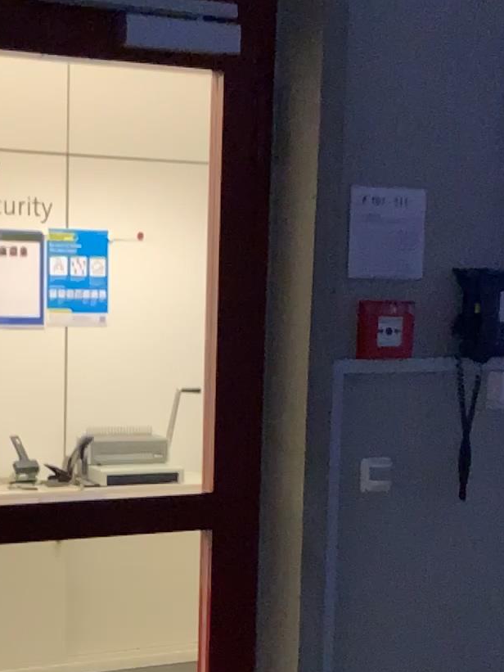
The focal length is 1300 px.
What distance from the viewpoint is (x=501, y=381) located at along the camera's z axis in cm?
333

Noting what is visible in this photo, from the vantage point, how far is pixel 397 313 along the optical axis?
317 cm

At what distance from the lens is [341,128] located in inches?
121

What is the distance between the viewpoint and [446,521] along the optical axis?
10.8ft

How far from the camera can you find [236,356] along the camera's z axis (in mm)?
3042

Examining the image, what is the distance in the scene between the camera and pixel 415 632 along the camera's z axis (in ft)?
10.7

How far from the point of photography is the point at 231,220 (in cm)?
303

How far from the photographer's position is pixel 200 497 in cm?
308

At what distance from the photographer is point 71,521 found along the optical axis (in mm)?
2961
